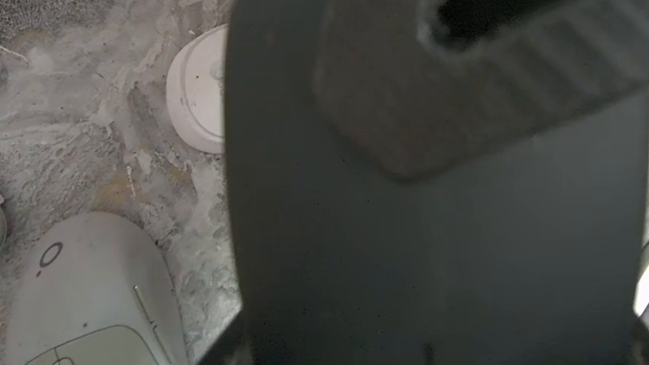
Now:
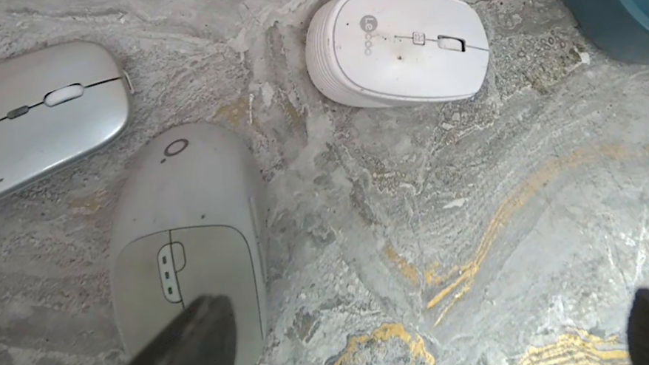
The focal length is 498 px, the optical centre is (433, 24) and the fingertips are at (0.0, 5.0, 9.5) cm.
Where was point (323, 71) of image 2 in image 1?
[187, 130]
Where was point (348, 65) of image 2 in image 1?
[206, 120]
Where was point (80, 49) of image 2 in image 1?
out of view
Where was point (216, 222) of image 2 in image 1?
[99, 326]
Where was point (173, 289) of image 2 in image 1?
out of view
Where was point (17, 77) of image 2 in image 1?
out of view
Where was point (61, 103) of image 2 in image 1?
out of view
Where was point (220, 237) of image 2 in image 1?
[107, 338]
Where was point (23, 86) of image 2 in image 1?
out of view
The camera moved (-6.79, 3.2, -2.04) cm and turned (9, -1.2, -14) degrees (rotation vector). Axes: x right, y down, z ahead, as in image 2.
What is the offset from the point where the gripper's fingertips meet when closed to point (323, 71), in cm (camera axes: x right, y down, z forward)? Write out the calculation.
In image 1: (187, 130)
Lens distortion: small
Corrected for the turn = (187, 130) rotated by (-9, 1.2, 14) degrees = (163, 148)
Parallax in x = 163 - 323 = -160 px
Pixels from centre = 163 - 433 = -270 px
Depth = (focal length * move right - pixels from centre * move ahead) / parallax = (498 * (-6.79) - (-270) * (-2.04)) / (-160) = (-3381.42 - 550.8) / (-160) = -3932.22 / (-160) = 24.6 cm
Right of the camera = (x - centre x) * depth / focal length = (323 - 433) * 24.6 / 498 = -5.4 cm
Down from the camera = (y - centre y) * depth / focal length = (71 - 24) * 24.6 / 498 = 2.3 cm
From the fingertips = (right, down, depth) - fingertips = (-5.4, 2.3, 24.6) - (0.0, 5.0, 9.5) = (-5.4, -2.7, 15.1) cm
Between the fingers? no
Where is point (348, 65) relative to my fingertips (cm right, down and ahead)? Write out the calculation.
In image 1: (206, 120)
Lens distortion: small
Corrected for the turn = (206, 120) rotated by (-9, 1.2, 14) degrees = (184, 143)
Parallax in x = 184 - 348 = -164 px
Pixels from centre = 184 - 433 = -249 px
Depth = (focal length * move right - pixels from centre * move ahead) / parallax = (498 * (-6.79) - (-249) * (-2.04)) / (-164) = (-3381.42 - 507.96) / (-164) = -3889.38 / (-164) = 23.7 cm
Right of the camera ≈ -4.0 cm
Down from the camera ≈ 1.8 cm
From the fingertips = (right, down, depth) - fingertips = (-4.0, 1.8, 23.7) - (0.0, 5.0, 9.5) = (-4.0, -3.2, 14.2) cm
Between the fingers? no
